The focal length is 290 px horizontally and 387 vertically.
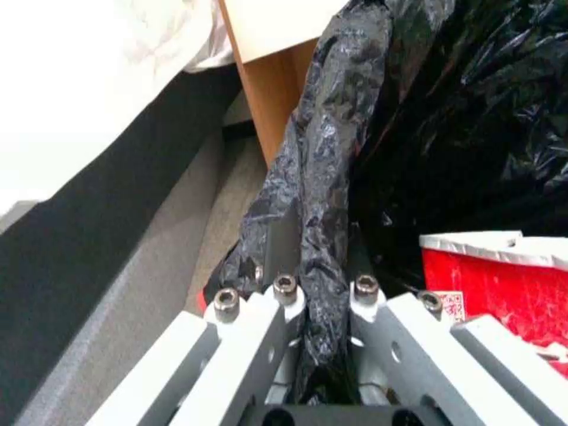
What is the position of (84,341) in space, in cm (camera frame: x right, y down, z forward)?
(-24.4, 11.5, 34.4)

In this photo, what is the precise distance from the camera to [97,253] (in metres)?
0.37

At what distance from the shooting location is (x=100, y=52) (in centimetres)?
32.7

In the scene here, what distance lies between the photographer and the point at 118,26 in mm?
343

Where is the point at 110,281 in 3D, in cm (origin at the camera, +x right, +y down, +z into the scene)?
(-23.8, 6.7, 38.6)

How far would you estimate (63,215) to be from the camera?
1.052ft

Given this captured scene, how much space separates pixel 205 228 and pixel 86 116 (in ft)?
1.39

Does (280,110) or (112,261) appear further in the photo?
(280,110)

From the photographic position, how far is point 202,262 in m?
0.67

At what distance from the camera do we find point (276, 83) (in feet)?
2.32

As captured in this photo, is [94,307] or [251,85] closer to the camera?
[94,307]

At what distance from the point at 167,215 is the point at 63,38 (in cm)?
28.0

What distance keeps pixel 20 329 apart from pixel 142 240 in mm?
180

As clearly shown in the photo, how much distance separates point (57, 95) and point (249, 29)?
34.6cm

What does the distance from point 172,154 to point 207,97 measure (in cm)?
16.2

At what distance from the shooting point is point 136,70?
37.6 centimetres

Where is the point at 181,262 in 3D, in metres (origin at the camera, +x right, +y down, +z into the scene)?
(-0.205, 0.069, 0.568)

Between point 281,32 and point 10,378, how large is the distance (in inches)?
20.35

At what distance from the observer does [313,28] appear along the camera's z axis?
504 mm

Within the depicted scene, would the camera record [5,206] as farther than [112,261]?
No

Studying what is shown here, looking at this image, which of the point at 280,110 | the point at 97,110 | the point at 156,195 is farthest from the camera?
the point at 280,110

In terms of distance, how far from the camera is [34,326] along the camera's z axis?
297mm

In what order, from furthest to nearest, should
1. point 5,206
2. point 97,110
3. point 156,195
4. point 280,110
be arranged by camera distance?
point 280,110 → point 156,195 → point 97,110 → point 5,206
